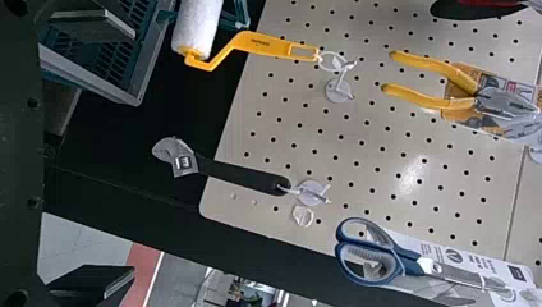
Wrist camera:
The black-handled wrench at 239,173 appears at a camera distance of 11.2 inches.
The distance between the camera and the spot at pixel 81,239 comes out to 67.3 inches.
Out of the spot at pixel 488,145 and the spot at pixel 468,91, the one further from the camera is the spot at pixel 488,145.
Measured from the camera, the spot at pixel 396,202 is 14.3 inches away.
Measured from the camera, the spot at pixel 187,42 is 11.4 inches away.
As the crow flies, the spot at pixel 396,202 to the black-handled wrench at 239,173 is 8.5 inches.
